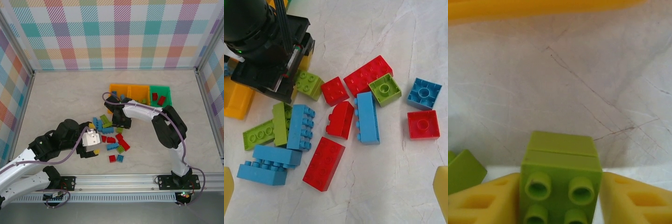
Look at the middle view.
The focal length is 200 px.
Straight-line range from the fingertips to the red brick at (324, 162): 17.7 cm.
